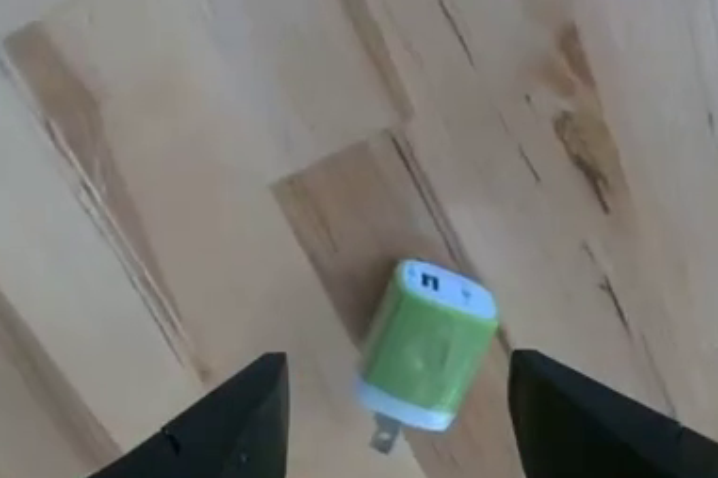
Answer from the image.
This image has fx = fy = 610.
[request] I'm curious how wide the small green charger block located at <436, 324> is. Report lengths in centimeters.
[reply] 2.8 cm
